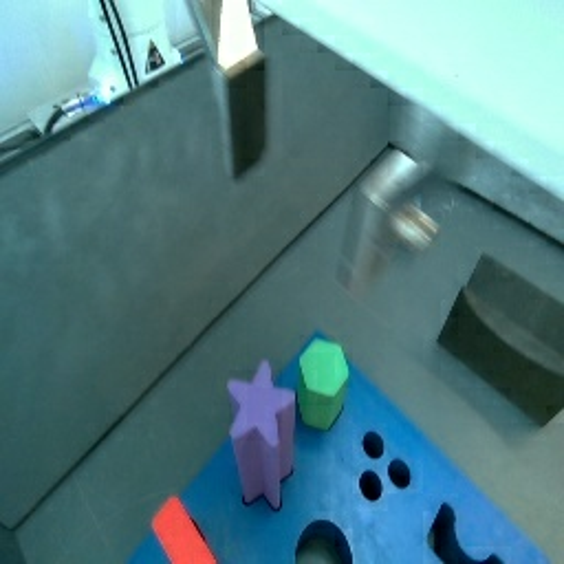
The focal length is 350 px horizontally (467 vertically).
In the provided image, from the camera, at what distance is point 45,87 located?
0.516 meters

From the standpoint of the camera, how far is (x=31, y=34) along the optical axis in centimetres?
49.2

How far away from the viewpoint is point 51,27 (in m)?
0.498

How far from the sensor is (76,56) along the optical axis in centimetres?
52.2

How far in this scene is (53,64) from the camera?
0.514 meters
